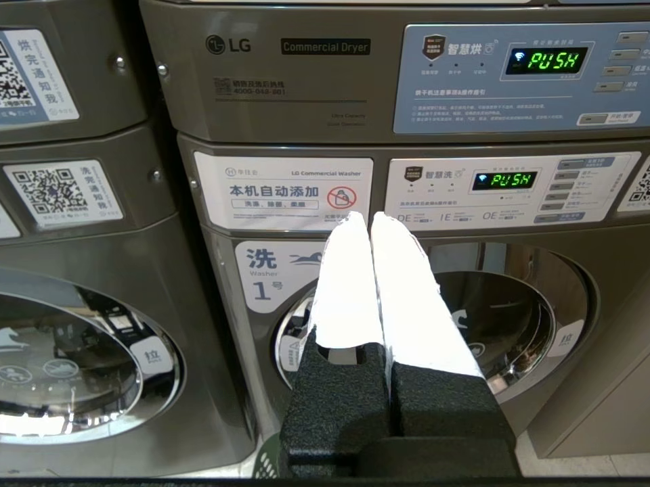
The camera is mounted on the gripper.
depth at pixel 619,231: 22.6in
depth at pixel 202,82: 15.9in
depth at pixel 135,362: 29.4in
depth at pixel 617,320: 30.4in
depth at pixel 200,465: 43.7in
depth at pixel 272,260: 22.6in
